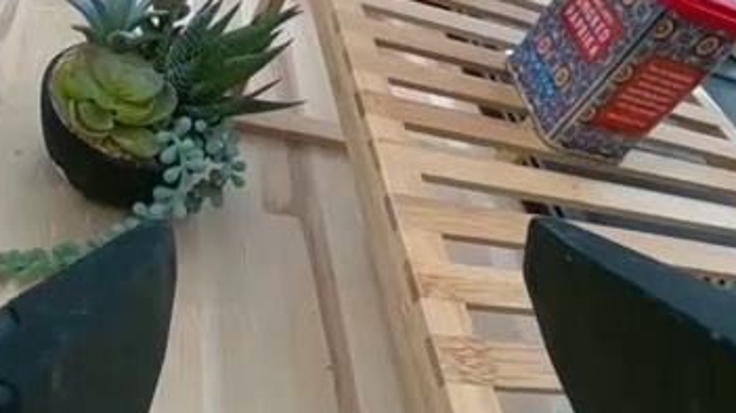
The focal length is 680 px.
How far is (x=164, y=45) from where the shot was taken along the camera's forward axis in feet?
1.153

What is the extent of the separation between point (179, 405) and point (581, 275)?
0.912 ft

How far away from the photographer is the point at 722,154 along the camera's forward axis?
37.6 centimetres

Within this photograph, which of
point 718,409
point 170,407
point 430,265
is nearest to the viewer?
point 718,409

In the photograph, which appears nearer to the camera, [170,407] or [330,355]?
[170,407]

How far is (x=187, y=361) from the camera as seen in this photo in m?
0.345

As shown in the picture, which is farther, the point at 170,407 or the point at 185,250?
the point at 185,250

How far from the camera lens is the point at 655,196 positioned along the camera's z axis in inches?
12.42

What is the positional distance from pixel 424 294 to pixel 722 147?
247 mm

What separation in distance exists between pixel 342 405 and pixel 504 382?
18.5 cm

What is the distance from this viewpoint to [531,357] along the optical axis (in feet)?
0.708

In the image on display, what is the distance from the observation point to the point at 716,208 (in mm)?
334

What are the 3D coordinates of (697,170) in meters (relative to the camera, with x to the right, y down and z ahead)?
(0.158, -0.019, 0.350)

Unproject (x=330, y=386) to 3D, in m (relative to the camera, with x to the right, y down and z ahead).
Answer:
(-0.022, 0.096, 0.376)

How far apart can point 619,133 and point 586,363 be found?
221 millimetres

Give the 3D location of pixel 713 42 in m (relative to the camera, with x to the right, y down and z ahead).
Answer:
(0.126, -0.061, 0.260)

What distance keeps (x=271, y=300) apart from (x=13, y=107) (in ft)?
0.646

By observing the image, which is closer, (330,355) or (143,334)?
(143,334)

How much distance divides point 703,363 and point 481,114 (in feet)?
0.789

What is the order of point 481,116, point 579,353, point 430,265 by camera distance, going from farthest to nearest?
point 481,116 → point 430,265 → point 579,353

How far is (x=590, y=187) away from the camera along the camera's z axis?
0.964 feet

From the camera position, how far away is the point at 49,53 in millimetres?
430

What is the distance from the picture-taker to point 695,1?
25.0cm
